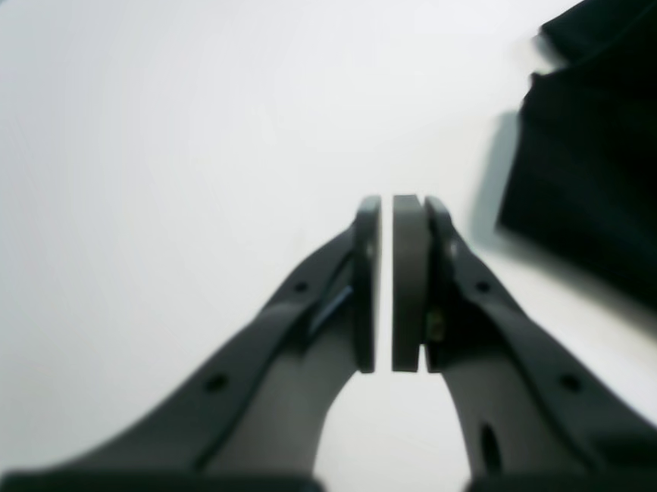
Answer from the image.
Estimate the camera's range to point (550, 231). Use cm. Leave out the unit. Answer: 19.7
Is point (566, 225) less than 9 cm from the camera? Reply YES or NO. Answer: NO
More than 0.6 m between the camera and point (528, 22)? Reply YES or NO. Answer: NO
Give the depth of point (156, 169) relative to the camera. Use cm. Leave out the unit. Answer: 31.5
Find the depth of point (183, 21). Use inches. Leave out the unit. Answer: 13.8
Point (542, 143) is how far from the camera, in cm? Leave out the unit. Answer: 21.0
